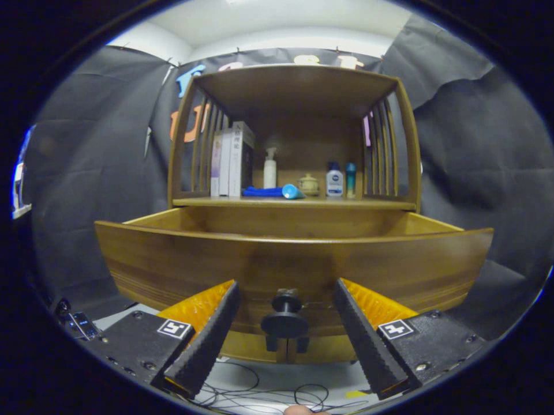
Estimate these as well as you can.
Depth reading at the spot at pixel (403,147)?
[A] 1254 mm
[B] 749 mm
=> [B] 749 mm
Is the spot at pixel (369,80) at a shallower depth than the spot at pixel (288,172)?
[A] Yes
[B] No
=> [A] Yes
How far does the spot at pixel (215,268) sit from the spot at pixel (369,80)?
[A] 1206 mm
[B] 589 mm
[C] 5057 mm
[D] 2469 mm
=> [B] 589 mm
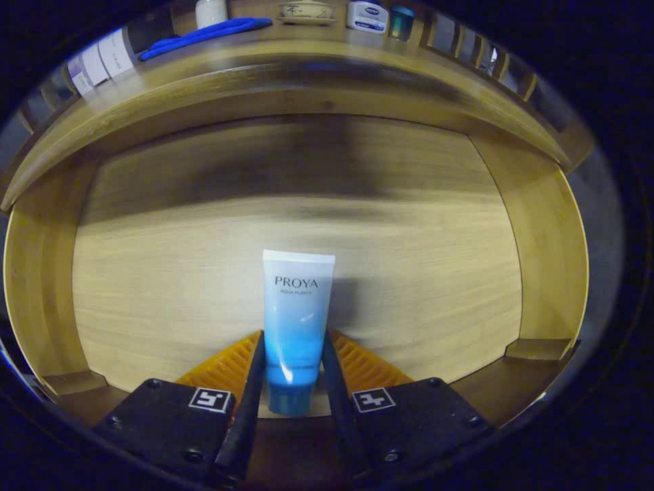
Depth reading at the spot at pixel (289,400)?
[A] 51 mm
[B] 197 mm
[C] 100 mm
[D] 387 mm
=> [C] 100 mm
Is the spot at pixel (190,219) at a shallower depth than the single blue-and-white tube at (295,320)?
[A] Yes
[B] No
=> [B] No
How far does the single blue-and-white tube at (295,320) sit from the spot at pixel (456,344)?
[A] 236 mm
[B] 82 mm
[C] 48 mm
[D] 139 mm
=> [D] 139 mm
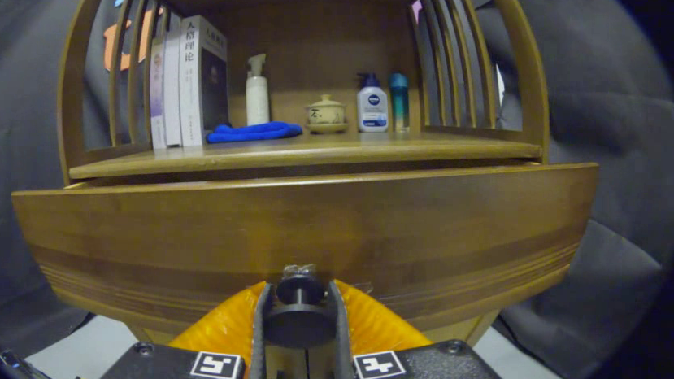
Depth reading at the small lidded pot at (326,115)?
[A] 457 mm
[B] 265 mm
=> [A] 457 mm
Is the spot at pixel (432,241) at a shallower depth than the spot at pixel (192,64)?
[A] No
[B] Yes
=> [B] Yes
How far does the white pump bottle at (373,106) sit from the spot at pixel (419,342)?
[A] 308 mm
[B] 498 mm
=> [B] 498 mm
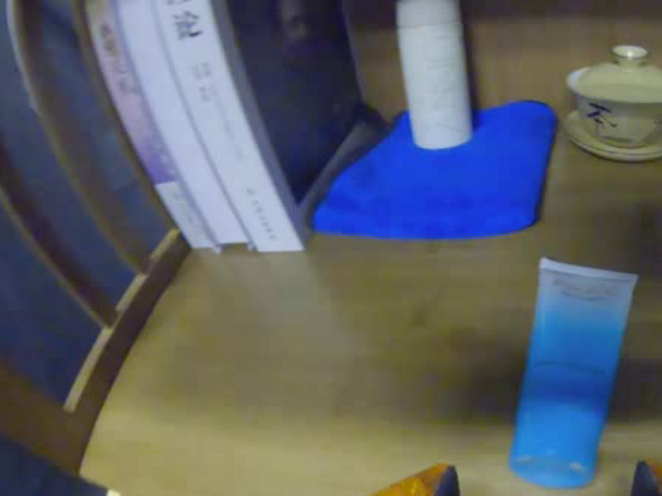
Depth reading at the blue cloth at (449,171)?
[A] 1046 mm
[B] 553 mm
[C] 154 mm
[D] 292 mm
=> [D] 292 mm
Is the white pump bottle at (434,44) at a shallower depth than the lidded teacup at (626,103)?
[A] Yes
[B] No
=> [B] No
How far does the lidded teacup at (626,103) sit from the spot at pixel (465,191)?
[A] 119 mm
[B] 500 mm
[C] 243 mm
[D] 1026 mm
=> [A] 119 mm
